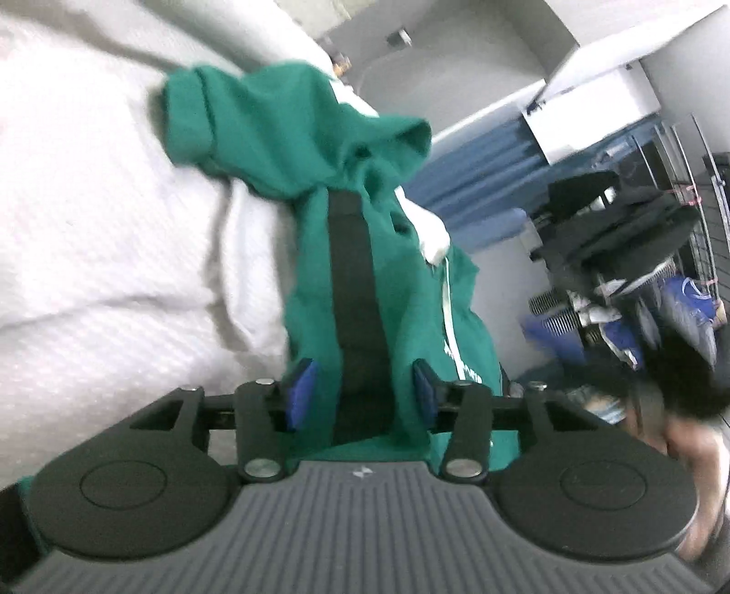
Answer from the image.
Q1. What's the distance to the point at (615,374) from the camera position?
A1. 1.503 metres

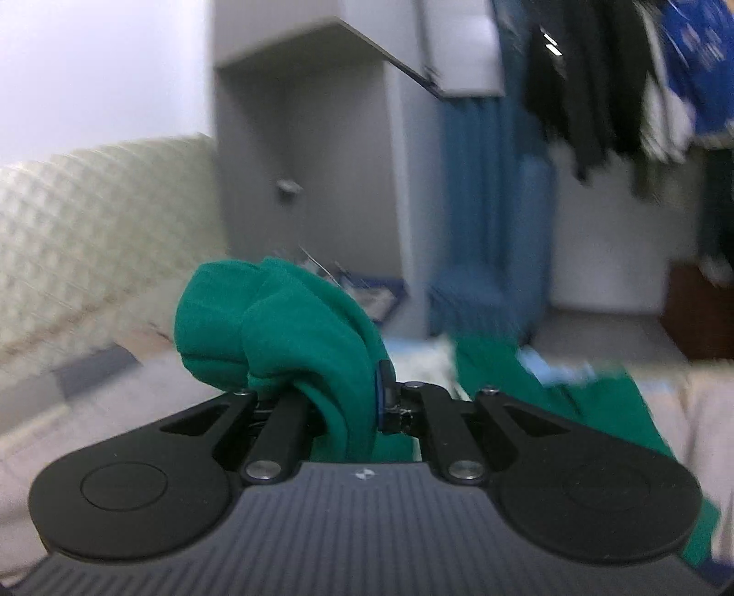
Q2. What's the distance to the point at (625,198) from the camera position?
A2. 1.584 metres

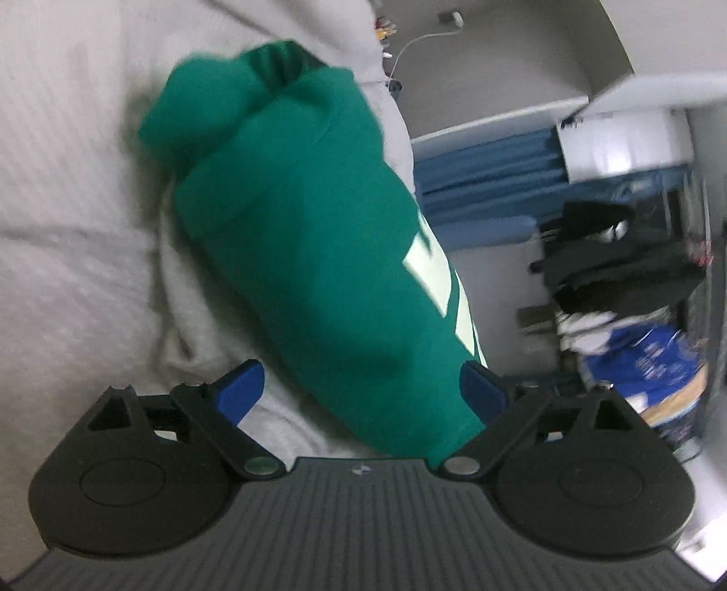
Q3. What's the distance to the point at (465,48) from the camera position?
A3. 1.138 metres

